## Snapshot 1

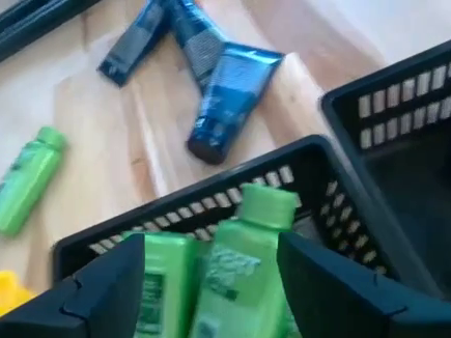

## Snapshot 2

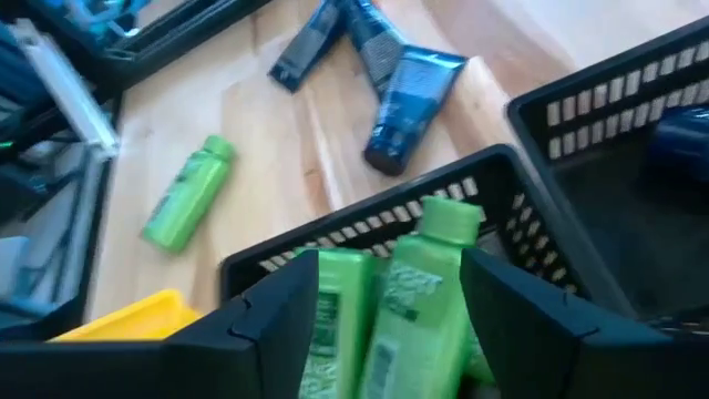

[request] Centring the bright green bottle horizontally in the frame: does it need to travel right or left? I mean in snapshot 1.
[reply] Right.
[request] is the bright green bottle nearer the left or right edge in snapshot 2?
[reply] Left.
